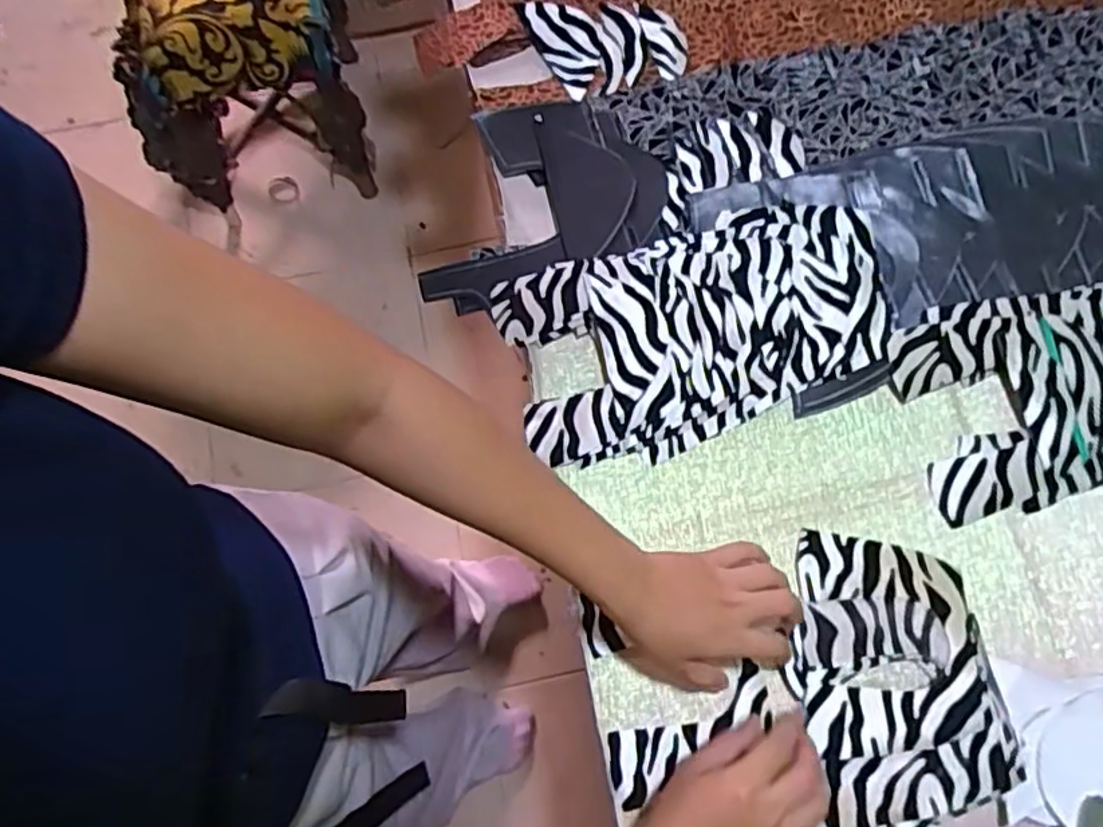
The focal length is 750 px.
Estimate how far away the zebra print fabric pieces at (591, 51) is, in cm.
65.4
